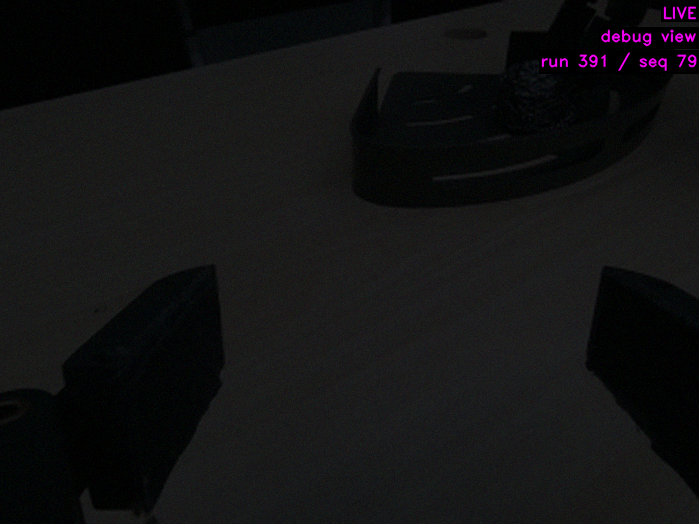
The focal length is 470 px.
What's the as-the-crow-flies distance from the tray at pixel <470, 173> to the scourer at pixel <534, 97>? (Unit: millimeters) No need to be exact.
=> around 89 mm
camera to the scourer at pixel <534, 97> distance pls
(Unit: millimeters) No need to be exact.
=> around 320 mm
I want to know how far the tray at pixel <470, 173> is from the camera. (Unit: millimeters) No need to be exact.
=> around 282 mm
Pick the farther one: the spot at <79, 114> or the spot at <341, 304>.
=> the spot at <79, 114>
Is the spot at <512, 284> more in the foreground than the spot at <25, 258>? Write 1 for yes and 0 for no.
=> 1
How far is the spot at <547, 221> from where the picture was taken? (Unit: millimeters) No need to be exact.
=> around 265 mm
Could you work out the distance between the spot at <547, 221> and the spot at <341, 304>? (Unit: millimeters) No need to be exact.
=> around 130 mm
